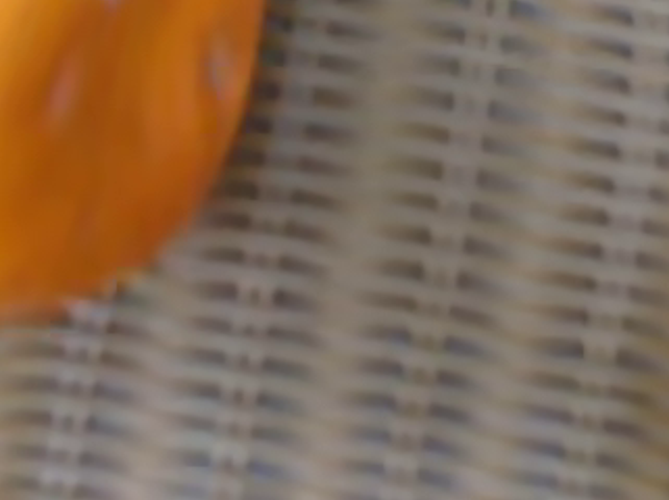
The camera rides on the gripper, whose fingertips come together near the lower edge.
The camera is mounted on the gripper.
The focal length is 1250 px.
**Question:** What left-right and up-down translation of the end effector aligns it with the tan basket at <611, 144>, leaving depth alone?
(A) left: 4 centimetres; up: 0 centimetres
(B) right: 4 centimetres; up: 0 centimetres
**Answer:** (B) right: 4 centimetres; up: 0 centimetres

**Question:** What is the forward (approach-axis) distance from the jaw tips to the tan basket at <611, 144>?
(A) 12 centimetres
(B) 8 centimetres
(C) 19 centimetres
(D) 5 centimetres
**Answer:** (B) 8 centimetres

